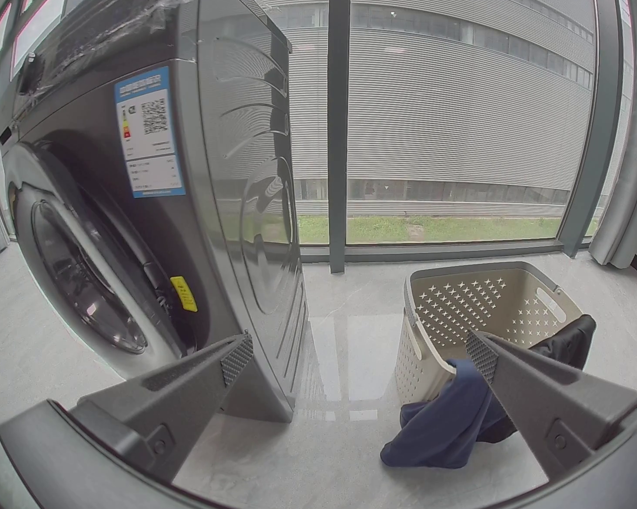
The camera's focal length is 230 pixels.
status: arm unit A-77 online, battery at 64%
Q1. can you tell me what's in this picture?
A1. a gripper is in front of a dark grey washing machine with its door open and a beige laundry basket with dark clothes hanging out of it, on a shiny pale floor by big windows.

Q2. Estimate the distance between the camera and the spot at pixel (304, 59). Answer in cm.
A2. 64.5 cm

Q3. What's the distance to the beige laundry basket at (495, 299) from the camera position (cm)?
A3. 49.8 cm

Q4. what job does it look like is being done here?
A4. it looks like laundry is being moved between the basket and the washing machine.

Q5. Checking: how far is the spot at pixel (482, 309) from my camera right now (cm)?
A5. 51.9 cm

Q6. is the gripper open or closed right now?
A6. it's open

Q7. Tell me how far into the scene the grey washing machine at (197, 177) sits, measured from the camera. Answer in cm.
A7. 18.3 cm

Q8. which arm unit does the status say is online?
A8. the arm unit that's online is A-77.

